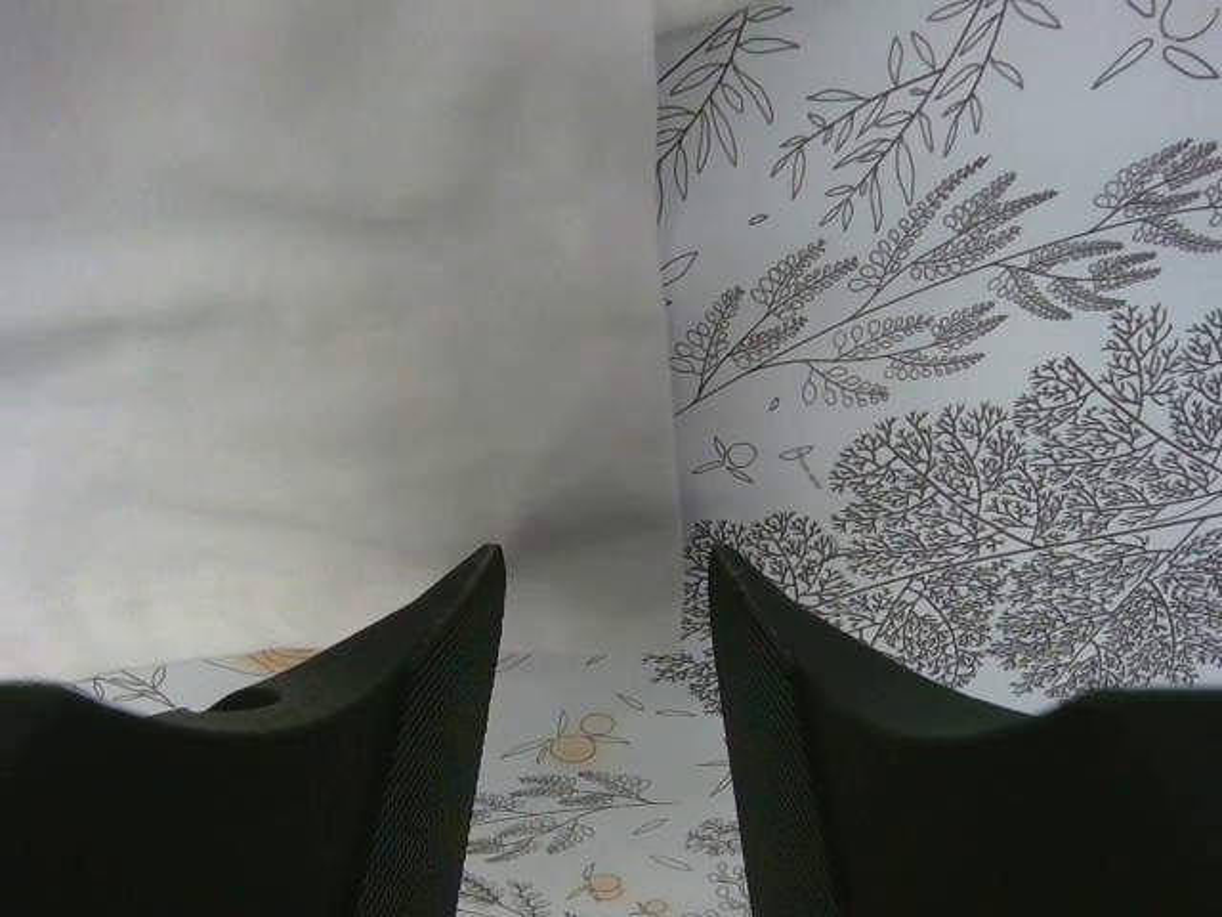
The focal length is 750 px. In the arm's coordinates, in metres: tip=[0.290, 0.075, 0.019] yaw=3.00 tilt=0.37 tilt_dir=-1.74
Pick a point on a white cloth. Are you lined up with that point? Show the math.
White cloth: at (333, 319)
Spot straight below the gripper: (604, 537)
Offset right in the image ≈ -0.047 m
Offset up in the image ≈ 0.048 m
Image right, in the arm's axes = (cos(yaw), sin(yaw)) = (cos(3.00), sin(3.00)) = (-0.990, 0.141)
Image up, in the arm's axes = (-sin(yaw), cos(yaw)) = (-0.141, -0.990)
Move = offset right * image right + offset up * image up = -0.047 * (-0.990, 0.141) + 0.048 * (-0.141, -0.990) = (0.040, -0.054) m
Target = tip + move = (0.290, 0.075) + (0.040, -0.054) = (0.330, 0.021) m
Distance to move = sqrt(0.040^2 + (-0.054)^2) = 0.067 m
Lined up (within 0.02 m)? 0.067 >= 0.02, so no
